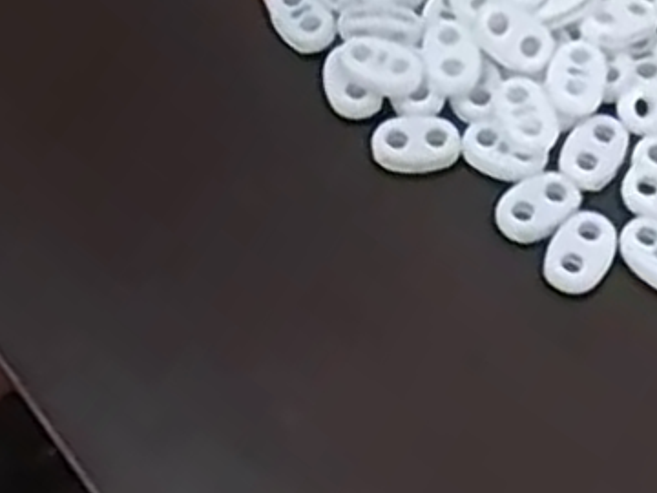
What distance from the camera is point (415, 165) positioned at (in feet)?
1.113

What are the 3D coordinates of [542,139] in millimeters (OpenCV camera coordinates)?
(54, -27, 335)

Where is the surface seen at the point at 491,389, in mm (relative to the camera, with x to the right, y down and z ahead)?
(38, 34, 310)

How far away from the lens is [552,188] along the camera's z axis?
0.332 metres

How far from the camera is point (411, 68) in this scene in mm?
346

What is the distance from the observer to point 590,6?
0.348 meters

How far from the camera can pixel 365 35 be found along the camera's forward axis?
35.1 cm

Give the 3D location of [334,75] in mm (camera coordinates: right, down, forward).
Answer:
(2, -45, 350)

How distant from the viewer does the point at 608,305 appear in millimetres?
320

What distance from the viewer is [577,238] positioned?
32.5 cm

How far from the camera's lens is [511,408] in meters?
0.308

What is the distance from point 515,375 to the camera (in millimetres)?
312

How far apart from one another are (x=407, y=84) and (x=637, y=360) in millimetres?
93
